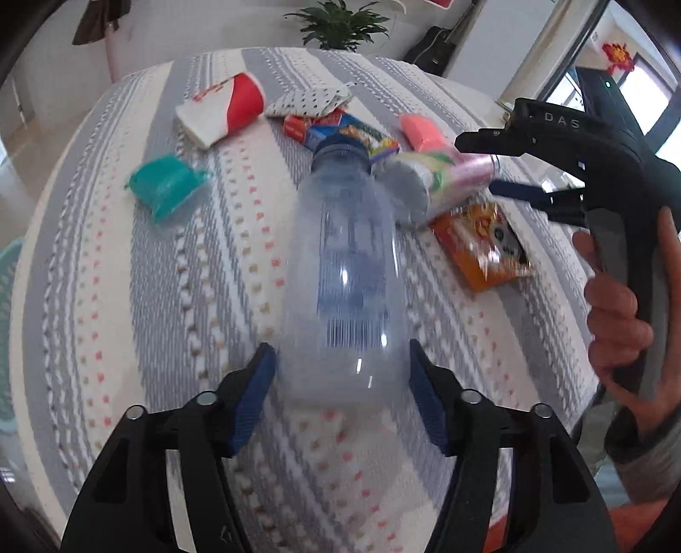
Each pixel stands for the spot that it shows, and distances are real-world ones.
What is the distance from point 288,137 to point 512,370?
10.10 inches

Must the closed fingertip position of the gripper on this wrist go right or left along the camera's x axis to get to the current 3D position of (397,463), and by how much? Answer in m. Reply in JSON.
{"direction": "right", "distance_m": 0.029}

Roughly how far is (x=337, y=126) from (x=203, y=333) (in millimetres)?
185

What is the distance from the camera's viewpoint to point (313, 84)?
264mm

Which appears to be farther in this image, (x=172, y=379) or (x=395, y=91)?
(x=395, y=91)

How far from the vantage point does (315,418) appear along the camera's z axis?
0.114 meters

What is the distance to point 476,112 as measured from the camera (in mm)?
395

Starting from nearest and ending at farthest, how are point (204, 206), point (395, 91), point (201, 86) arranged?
point (204, 206) < point (201, 86) < point (395, 91)

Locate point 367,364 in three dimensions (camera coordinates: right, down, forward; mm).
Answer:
(9, 29, 87)

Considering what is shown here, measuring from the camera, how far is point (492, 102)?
1.728ft

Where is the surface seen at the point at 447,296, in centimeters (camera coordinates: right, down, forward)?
(7.0, 1.0, 16.4)

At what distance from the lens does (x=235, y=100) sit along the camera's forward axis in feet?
0.550

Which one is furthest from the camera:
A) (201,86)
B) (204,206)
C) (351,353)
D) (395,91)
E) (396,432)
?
(395,91)

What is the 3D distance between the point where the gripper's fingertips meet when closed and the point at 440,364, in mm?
62

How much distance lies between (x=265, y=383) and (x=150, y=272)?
96mm

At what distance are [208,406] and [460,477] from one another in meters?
0.071

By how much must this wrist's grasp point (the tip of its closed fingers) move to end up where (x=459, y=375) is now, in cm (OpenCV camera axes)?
(7.2, 2.3, 1.1)

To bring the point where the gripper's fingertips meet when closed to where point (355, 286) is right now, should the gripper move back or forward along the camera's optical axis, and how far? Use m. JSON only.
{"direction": "back", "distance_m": 0.031}

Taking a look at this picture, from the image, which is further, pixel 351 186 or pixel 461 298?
pixel 461 298

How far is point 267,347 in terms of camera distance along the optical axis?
0.103 metres

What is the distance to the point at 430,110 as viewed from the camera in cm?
31.1

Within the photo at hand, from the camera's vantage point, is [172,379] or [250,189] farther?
[250,189]

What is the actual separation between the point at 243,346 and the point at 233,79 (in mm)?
219

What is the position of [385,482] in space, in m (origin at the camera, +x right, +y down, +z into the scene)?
(0.023, 0.104, 0.105)

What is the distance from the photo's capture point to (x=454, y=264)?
178mm

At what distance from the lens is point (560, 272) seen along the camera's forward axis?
22.4cm

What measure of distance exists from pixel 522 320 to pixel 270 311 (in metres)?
0.188
